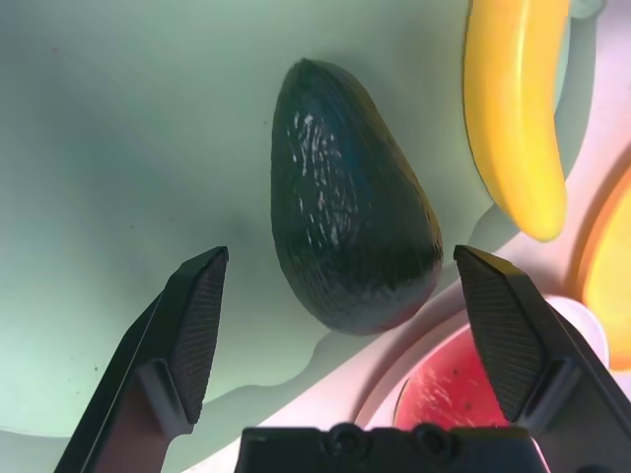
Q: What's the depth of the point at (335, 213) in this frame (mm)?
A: 116
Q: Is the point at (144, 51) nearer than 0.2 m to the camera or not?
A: yes
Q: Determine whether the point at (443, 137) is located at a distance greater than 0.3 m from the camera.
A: no
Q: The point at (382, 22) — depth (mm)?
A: 151
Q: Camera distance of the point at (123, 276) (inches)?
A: 5.6
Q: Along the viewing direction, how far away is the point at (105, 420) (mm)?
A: 64
